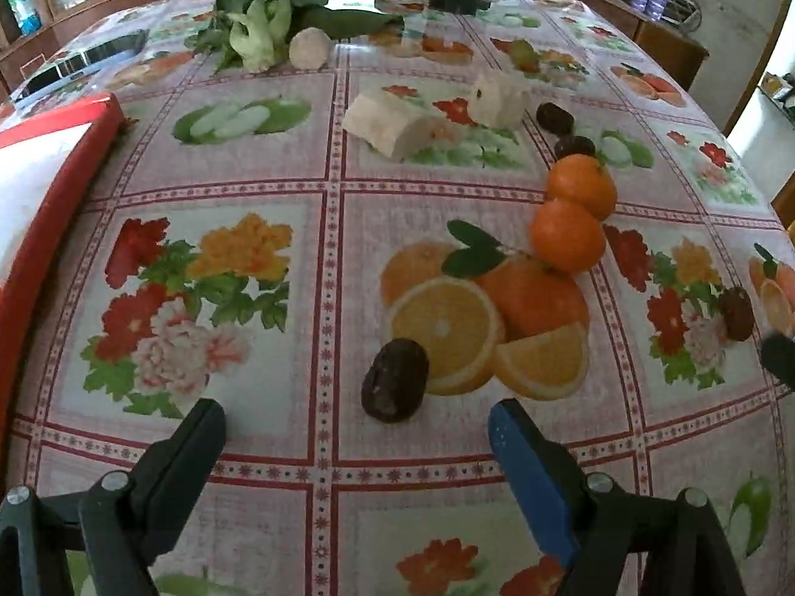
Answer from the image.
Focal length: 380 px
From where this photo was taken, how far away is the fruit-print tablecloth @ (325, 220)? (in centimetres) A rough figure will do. About 16 cm
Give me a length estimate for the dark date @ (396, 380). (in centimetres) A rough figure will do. About 3 cm
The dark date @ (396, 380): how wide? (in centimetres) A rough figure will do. About 2 cm
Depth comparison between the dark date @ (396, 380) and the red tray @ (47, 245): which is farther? The red tray
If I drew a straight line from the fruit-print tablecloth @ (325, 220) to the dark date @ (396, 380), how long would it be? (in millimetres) About 80 mm
